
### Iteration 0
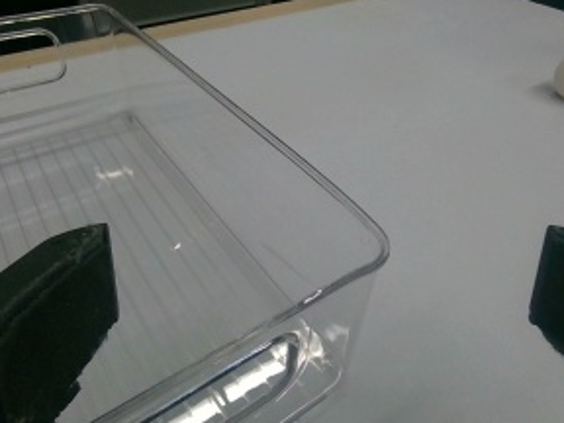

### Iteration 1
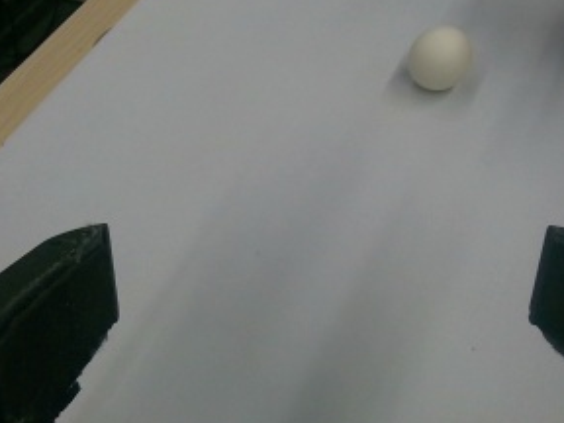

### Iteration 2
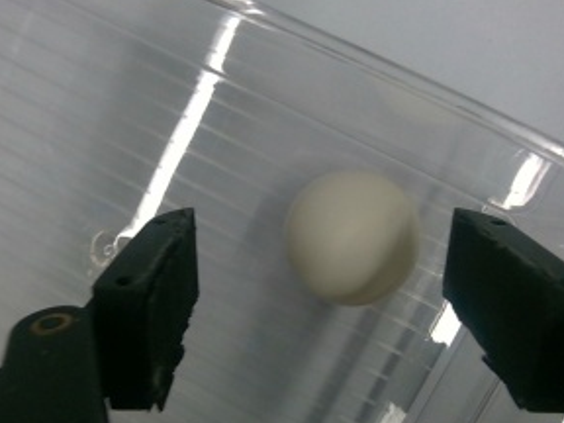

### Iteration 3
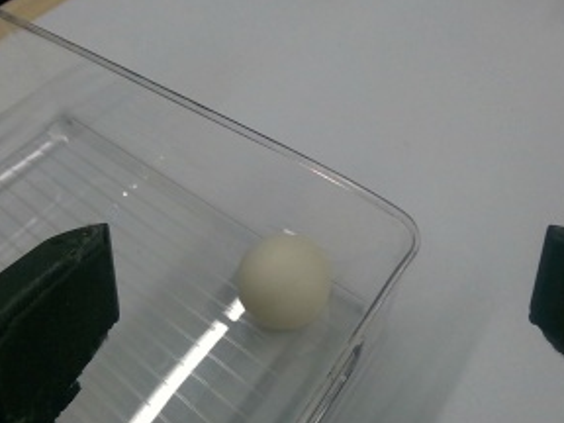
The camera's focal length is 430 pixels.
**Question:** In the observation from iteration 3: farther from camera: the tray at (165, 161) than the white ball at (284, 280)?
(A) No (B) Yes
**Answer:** (B)

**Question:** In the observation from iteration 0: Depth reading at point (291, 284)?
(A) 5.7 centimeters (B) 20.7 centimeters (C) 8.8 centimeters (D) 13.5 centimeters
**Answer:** (B)

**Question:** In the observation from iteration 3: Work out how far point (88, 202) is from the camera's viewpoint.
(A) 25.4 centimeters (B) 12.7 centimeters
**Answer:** (A)

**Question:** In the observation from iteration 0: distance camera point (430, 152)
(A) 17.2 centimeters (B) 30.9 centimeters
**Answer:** (B)

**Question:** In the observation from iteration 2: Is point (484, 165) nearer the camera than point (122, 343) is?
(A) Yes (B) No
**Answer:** (B)

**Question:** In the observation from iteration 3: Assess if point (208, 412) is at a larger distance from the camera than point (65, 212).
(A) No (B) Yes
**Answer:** (A)

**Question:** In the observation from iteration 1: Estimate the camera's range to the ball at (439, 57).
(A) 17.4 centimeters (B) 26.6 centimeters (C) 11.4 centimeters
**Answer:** (B)

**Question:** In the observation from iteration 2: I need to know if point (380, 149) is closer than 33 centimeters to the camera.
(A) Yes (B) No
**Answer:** (A)

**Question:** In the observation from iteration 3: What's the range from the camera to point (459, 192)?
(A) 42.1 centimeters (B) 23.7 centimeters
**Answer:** (B)

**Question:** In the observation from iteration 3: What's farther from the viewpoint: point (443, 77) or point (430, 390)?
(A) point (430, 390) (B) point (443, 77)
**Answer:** (B)

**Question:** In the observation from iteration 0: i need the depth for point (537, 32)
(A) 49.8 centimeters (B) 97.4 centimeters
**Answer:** (A)

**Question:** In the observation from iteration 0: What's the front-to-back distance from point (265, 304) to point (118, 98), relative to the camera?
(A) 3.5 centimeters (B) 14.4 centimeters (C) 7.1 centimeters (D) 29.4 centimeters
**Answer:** (B)

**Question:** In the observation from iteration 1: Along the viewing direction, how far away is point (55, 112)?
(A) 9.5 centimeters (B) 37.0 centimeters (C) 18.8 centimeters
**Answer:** (B)

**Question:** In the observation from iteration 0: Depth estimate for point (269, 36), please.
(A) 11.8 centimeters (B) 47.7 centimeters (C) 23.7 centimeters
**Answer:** (B)

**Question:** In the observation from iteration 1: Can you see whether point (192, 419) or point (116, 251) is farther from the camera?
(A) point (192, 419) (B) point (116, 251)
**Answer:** (B)

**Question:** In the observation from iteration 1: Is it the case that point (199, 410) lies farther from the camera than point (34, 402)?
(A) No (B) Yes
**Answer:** (B)

